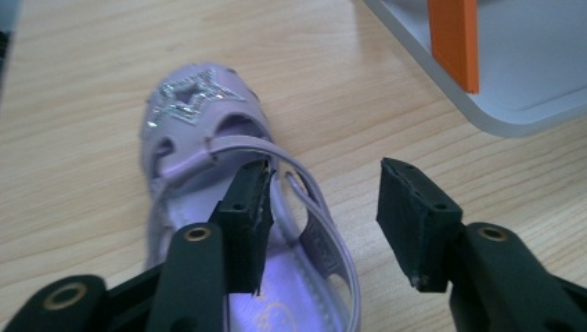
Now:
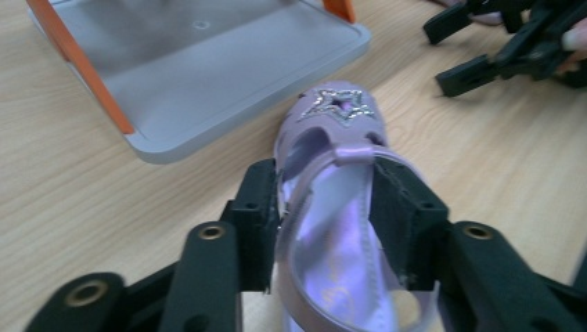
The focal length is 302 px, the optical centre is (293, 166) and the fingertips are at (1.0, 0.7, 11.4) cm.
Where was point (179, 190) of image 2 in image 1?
[530, 174]
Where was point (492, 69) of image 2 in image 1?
out of view
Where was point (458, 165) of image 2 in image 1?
out of view
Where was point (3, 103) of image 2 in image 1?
[316, 34]
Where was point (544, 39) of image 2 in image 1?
out of view
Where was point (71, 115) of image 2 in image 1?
[383, 58]
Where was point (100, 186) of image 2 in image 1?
[433, 144]
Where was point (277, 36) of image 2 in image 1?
out of view
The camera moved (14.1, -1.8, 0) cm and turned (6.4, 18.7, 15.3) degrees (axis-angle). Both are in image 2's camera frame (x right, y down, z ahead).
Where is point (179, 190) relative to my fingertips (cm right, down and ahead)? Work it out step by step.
In image 1: (530, 174)
Lens distortion: small
Corrected for the turn = (530, 174) rotated by (-6.4, -18.7, -15.3) degrees = (399, 163)
Parallax in x = 399 − 179 = 220 px
Pixels from centre = 399 − 293 = 106 px
Depth = (focal length × move right − pixels from centre × move ahead) ÷ parallax = (302 × 14.1 − 106 × 0) ÷ 220 = (4258.2 − 0) ÷ 220 = 4258.2 ÷ 220 = 19.4 cm
Right of the camera = (x − centre x) × depth ÷ focal length = (179 − 293) × 19.4 ÷ 302 = -7.3 cm
Down from the camera = (y − centre y) × depth ÷ focal length = (190 − 166) × 19.4 ÷ 302 = 1.5 cm
Offset = (right, down, depth) − fingertips = (-7.3, 1.5, 19.4) − (1.0, 0.7, 11.4) = (-8.3, 0.8, 8.0) cm
Between the fingers? no
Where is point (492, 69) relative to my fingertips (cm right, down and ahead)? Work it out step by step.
In image 1: out of view, so can't triangulate
Depth by eye ≈ 22.9 cm
Right of the camera = (x − centre x) × depth ÷ focal length = (492 − 293) × 22.9 ÷ 302 = 15.1 cm
Down from the camera = (y − centre y) × depth ÷ focal length = (69 − 166) × 22.9 ÷ 302 = -7.4 cm
Offset = (right, down, depth) − fingertips = (15.1, -7.4, 22.9) − (1.0, 0.7, 11.4) = (14.1, -8.1, 11.5) cm
Between the fingers? no
